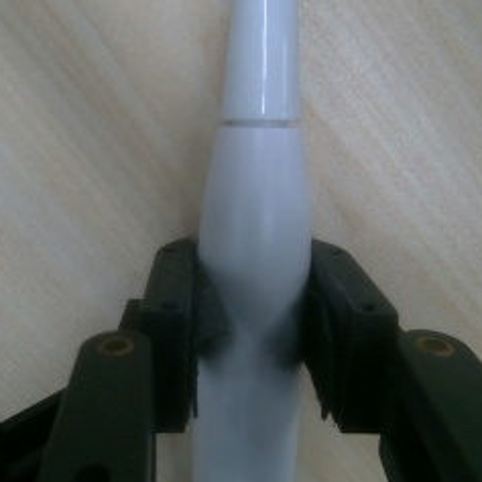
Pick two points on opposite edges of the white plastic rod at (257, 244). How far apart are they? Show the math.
True span ≈ 2.1 cm
Edge pixels: (200, 243), (310, 245)
Span in the image = √((310 − 200)² + (245 − 243)²) = 110 px
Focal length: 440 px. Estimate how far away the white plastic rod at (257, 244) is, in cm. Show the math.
Distance = focal length × true span / span in the image = 440 × 2.1 / 110 = 8.4 cm
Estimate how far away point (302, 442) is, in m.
0.13
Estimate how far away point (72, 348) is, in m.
0.12
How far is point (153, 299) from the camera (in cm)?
7.5
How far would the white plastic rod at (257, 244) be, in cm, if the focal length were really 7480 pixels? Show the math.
Distance = focal length × true span / span in the image = 7480 × 2.1 / 110 = 142.8 cm
